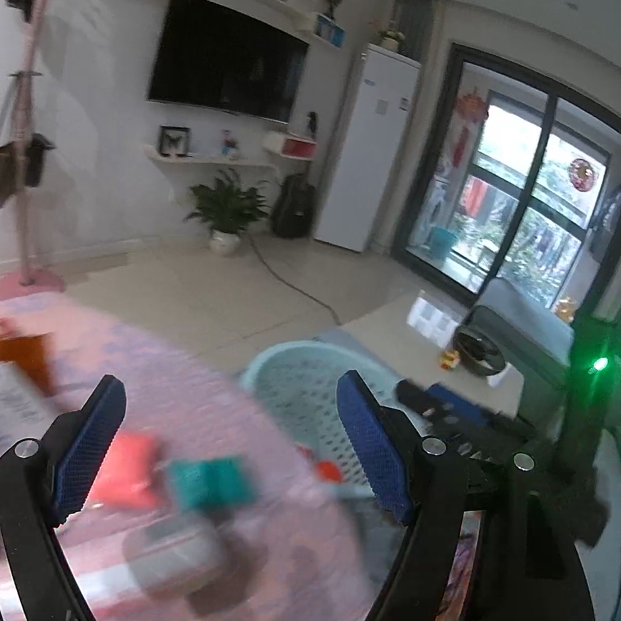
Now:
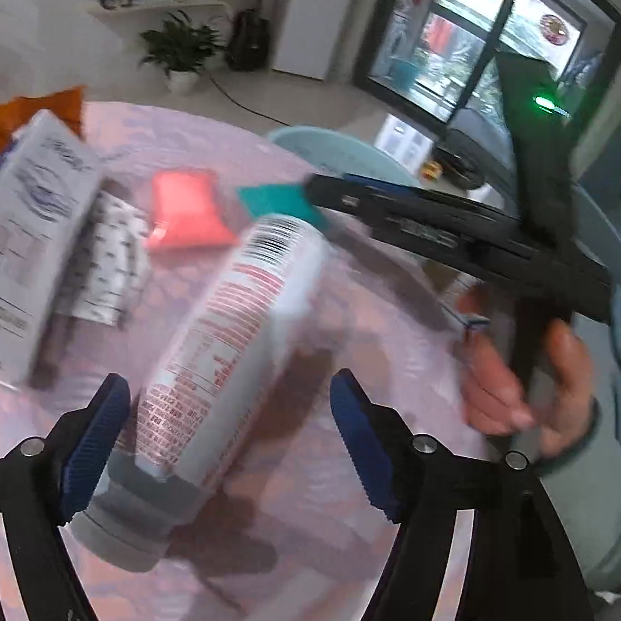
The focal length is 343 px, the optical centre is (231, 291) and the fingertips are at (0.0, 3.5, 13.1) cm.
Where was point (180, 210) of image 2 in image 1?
[109, 474]
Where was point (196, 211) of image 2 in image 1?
[123, 478]
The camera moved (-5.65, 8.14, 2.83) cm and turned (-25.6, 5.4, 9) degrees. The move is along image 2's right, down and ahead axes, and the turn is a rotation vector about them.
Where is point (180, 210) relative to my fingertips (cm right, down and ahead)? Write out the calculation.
Match in image 1: (109, 474)
Lens distortion: too large to triangulate
Depth ≈ 18.1 cm
Right of the camera ≈ -2.8 cm
Down from the camera ≈ -4.4 cm
Offset = (right, down, depth) - fingertips = (-2.8, -4.4, 18.1) - (0.0, 3.5, 13.1) = (-2.8, -7.9, 5.0) cm
Between the fingers? no
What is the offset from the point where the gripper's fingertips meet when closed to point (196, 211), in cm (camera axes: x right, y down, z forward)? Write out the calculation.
Match in image 1: (123, 478)
Lens distortion: too large to triangulate
Depth ≈ 18.3 cm
Right of the camera = (x - centre x) × depth / focal length = (196 - 231) × 18.3 / 343 = -1.9 cm
Down from the camera = (y - centre y) × depth / focal length = (211 - 291) × 18.3 / 343 = -4.3 cm
Offset = (right, down, depth) - fingertips = (-1.9, -4.3, 18.3) - (0.0, 3.5, 13.1) = (-1.9, -7.8, 5.2) cm
Between the fingers? no
